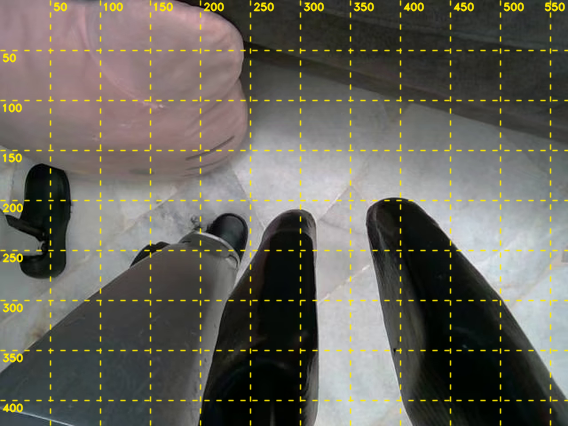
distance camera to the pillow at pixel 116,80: 0.335 metres
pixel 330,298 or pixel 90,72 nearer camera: Pixel 90,72
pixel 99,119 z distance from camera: 0.373 metres
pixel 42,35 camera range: 0.312 metres
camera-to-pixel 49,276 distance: 0.602 metres
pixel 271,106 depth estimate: 0.618 metres
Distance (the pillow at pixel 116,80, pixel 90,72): 0.022 metres
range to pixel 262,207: 0.637 metres
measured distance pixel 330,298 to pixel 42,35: 0.560 metres
